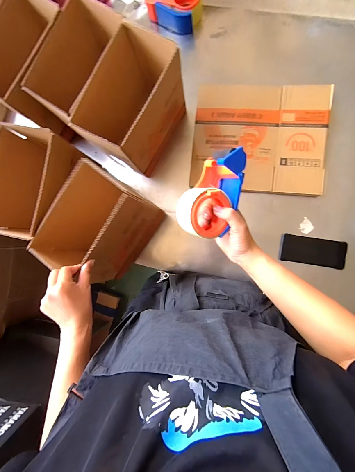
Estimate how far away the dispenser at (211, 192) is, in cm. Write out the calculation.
Edges: (239, 146), (200, 237)
Physical size: about 16.8 cm
Size in pixels = sqrt((239 - 200)^2 + (237 - 146)^2) = 99 px
Focal length: about 230 px
Depth = focal length * physical size / size in pixels = 230 * 16.8 / 99 = 39.0 cm
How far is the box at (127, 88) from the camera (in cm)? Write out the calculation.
Edges: (169, 39), (105, 150)
Physical size: about 31.5 cm
Size in pixels = sqrt((169 - 105)^2 + (150 - 39)^2) = 128 px
Depth = focal length * physical size / size in pixels = 230 * 31.5 / 128 = 56.6 cm
